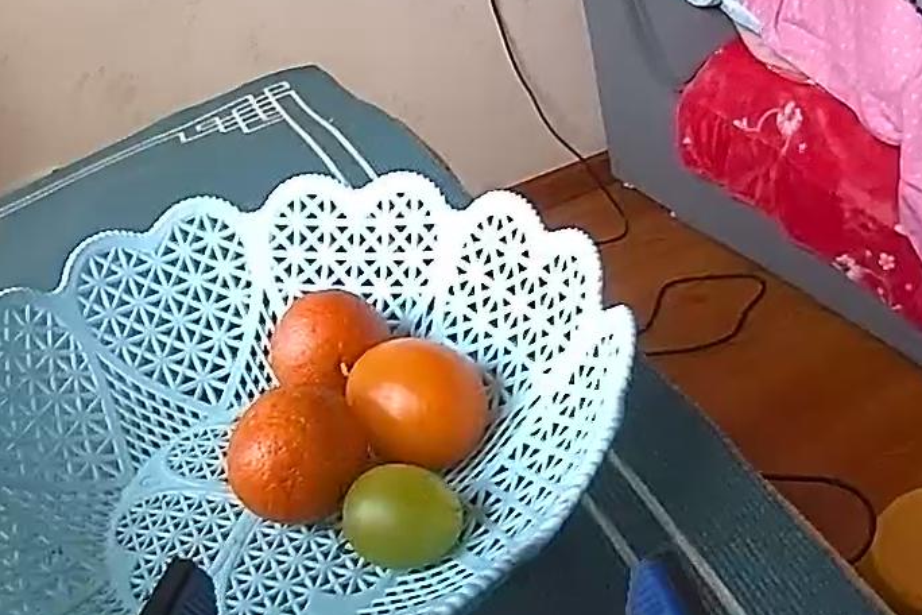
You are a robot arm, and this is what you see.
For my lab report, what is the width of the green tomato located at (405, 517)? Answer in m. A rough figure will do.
About 0.03 metres.
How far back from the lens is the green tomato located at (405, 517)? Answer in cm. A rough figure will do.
About 20 centimetres.
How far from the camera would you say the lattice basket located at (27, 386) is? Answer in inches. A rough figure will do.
About 10 inches.
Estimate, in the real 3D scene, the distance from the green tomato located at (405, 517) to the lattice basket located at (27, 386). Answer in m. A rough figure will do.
About 0.15 metres.
